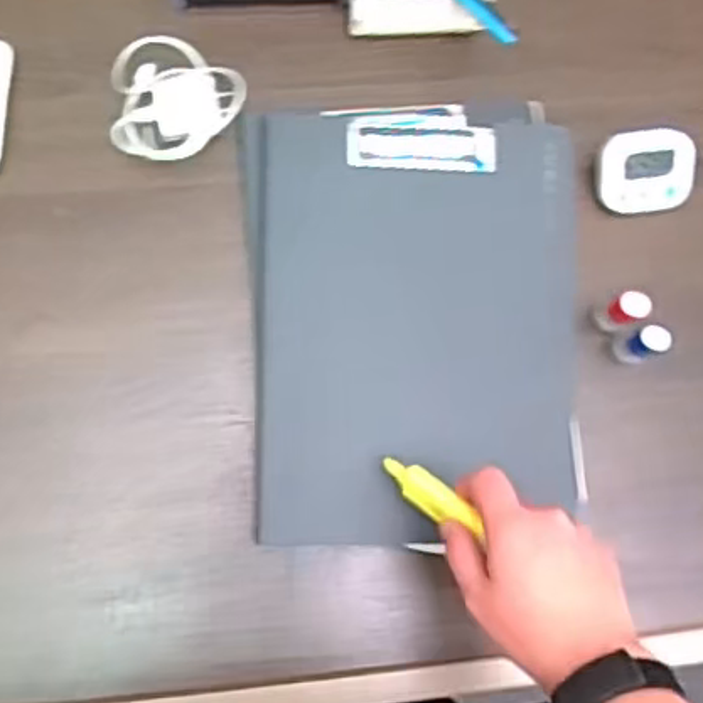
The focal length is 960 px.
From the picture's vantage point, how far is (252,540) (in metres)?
0.693

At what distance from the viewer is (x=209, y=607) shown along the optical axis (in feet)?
2.266

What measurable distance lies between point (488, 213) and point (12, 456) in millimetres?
400

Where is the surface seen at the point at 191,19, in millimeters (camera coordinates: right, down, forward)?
(-124, -256, 740)

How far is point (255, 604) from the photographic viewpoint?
69.3cm

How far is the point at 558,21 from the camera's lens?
0.802 meters

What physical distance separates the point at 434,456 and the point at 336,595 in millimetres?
127

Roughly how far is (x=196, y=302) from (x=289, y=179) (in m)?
0.116

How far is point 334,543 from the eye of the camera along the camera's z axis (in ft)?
2.331

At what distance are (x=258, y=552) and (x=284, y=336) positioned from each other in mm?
159

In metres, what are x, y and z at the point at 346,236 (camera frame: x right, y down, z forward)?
(-0.004, -0.086, 0.720)

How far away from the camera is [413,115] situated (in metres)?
0.750

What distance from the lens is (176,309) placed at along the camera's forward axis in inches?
28.62

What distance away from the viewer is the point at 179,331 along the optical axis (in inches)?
28.55

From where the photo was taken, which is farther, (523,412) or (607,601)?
(523,412)

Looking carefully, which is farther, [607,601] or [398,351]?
[398,351]

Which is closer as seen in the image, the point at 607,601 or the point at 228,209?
the point at 607,601

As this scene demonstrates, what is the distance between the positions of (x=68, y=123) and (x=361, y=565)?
15.66 inches

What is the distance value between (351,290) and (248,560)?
21.3 cm

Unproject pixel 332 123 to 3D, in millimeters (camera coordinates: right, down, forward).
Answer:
(-14, -173, 732)

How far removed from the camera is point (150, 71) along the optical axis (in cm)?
73.5
